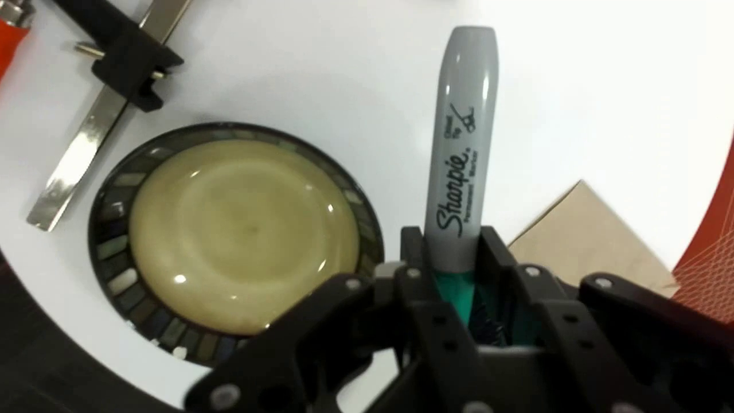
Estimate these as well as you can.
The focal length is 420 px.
- Estimate depth: the surface at (389, 127). Give it in metres. Tell me briefly.
- 0.32 metres or so.
- At what distance from the camera does the surface at (640, 273) appear, in metres? Tell me briefly.
- Maybe 0.38 metres.
- Range to the surface at (213, 392), in metres? Tell me briefly.
- Approximately 0.08 metres.
- So how far is the surface at (364, 27) from the surface at (276, 110), in metres? Tell me briefly.
- roughly 0.09 metres
- Who is nearer to the camera, the surface at (364, 27) or the surface at (223, 241)? Tell me briefly.
- The surface at (364, 27) is nearer.
- Can you measure the surface at (640, 273) to the surface at (389, 127), in metres? Tell me briefly.
- Just about 0.27 metres.
